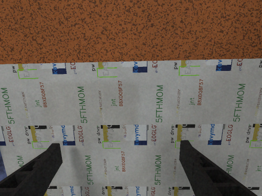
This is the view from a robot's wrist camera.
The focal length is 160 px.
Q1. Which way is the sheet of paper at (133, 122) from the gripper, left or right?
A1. right

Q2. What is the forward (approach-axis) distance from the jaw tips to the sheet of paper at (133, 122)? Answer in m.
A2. 0.019 m

